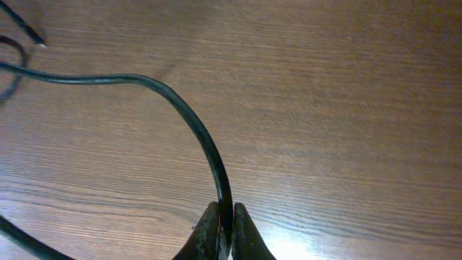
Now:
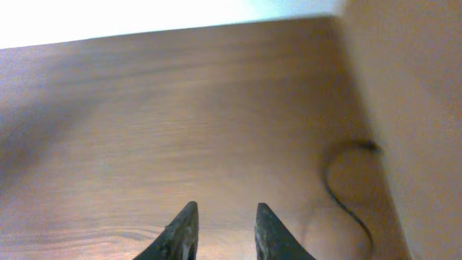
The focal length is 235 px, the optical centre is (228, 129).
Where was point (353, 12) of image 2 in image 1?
out of view
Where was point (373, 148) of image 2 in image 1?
out of view
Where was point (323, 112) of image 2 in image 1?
out of view
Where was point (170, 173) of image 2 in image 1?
[254, 136]
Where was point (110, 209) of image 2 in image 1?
[157, 173]
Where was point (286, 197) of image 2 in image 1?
[427, 207]
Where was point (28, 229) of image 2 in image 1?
[39, 177]
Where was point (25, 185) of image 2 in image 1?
[28, 112]
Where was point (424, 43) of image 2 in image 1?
out of view
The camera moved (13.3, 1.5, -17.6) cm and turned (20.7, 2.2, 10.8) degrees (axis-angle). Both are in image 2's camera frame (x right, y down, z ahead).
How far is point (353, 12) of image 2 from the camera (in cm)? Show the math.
Match in image 1: out of view, so can't triangulate
Depth ≈ 46.6 cm
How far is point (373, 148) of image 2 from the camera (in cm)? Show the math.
Match in image 1: out of view, so can't triangulate
Depth ≈ 42.9 cm
